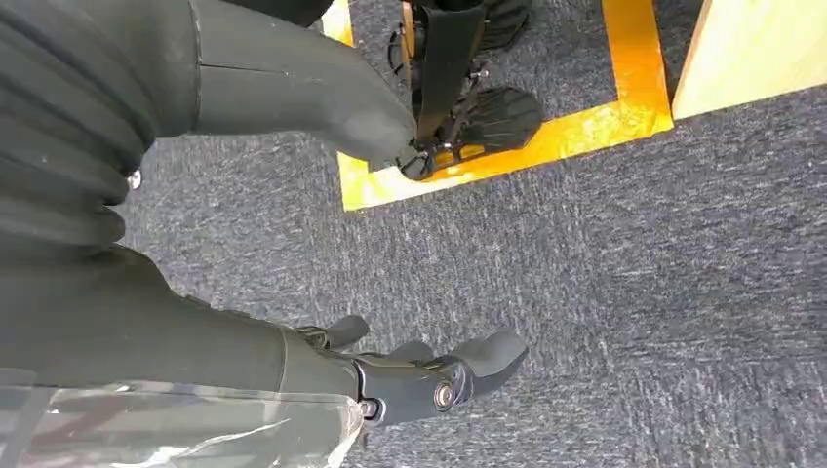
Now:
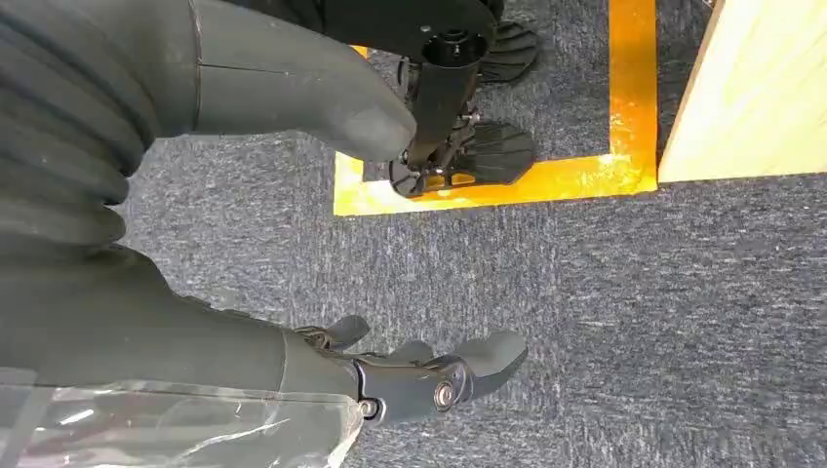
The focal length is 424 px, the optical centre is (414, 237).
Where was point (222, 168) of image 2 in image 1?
[223, 184]
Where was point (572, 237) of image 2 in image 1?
[594, 190]
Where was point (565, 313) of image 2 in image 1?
[599, 268]
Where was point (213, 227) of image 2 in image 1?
[222, 245]
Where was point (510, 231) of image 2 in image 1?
[529, 195]
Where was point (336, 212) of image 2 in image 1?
[347, 207]
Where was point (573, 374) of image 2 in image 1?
[618, 329]
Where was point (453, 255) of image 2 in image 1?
[474, 230]
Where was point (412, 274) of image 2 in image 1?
[434, 256]
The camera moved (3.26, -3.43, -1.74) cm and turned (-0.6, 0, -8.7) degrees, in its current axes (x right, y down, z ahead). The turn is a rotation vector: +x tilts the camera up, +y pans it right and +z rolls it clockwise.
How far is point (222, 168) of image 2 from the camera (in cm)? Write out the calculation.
In image 1: (223, 184)
Lens distortion: small
Corrected for the turn = (223, 184) rotated by (0.6, 0, 8.7) degrees = (233, 151)
Shift in y = 151 − 168 = -17 px
Pixels from centre = 151 − 237 = -86 px
Depth = (focal length × move down − pixels from centre × move ahead) ÷ shift = (424 × (-3.43) − (-86) × (-1.74)) ÷ (-17) = (-1454.32 − 149.64) ÷ (-17) = -1603.96 ÷ (-17) = 94.4 cm
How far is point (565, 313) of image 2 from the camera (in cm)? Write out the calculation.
In image 1: (599, 268)
Lens distortion: small
Corrected for the turn = (599, 268) rotated by (0.6, 0, 8.7) degrees = (592, 291)
Shift in x = 592 − 565 = 27 px
Pixels from centre = 592 − 414 = 178 px
Depth = (focal length × move right − pixels from centre × move ahead) ÷ shift = (424 × 3.26 − 178 × (-1.74)) ÷ 27 = (1382.24 − (-309.72)) ÷ 27 = 1691.96 ÷ 27 = 62.7 cm
